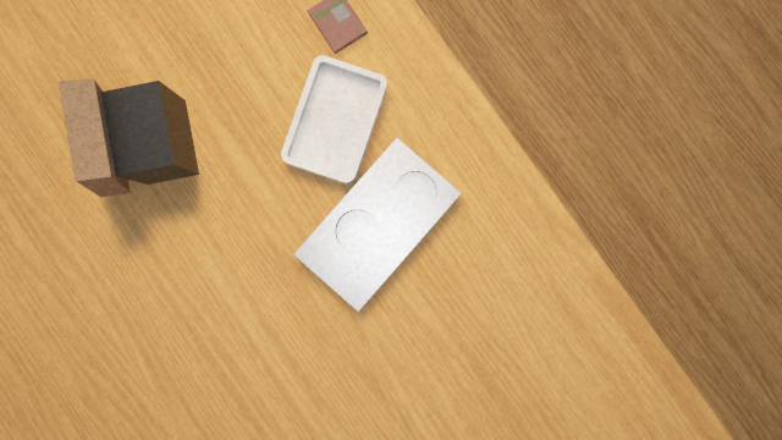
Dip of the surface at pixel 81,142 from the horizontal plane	17°
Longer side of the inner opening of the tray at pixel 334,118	4 inches
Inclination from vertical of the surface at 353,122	90°
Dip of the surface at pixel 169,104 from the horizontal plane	90°
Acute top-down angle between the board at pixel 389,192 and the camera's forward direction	38°
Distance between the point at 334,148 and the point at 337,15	5 inches
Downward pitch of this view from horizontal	87°
